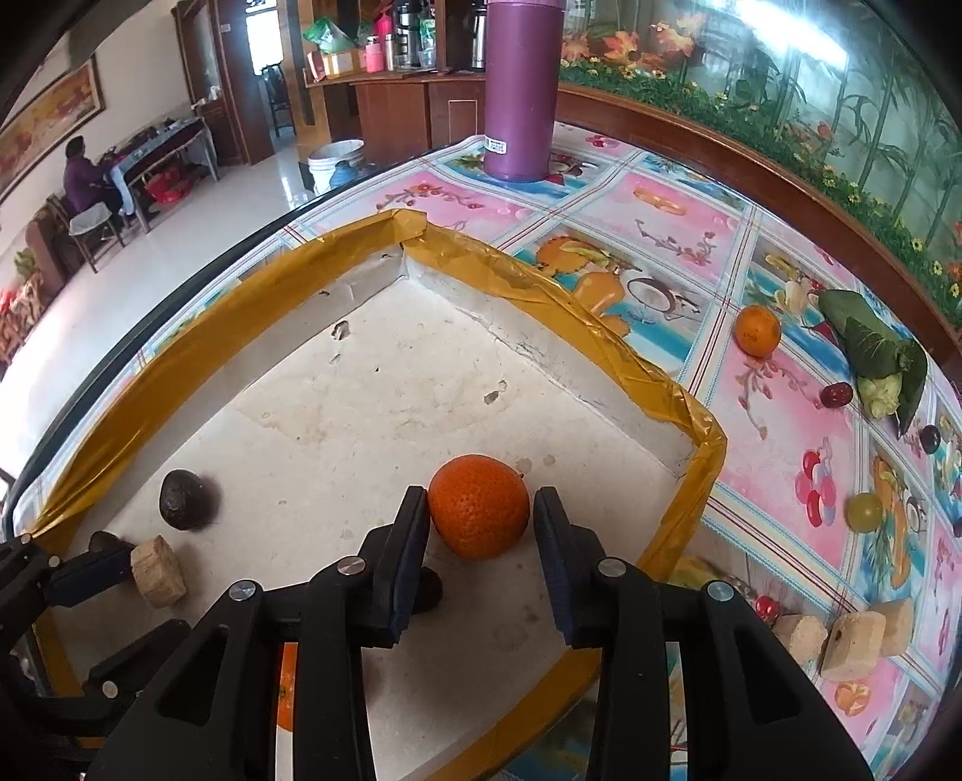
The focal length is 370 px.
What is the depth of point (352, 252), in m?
0.162
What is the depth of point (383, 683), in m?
0.097
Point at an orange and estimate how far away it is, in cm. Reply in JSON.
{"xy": [480, 506], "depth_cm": 10.5}
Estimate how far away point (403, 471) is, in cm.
14.2
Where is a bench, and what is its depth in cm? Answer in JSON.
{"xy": [650, 208], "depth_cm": 27.4}
